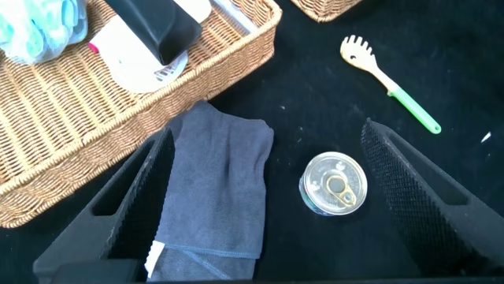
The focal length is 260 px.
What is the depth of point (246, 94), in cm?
34.4
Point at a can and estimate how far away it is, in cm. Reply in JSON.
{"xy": [333, 181], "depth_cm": 26.6}
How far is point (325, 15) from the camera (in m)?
0.395
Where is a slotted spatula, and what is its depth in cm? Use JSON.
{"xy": [356, 50], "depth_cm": 35.8}
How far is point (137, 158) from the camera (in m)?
0.097
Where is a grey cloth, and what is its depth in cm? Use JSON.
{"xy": [210, 229], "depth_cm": 26.2}
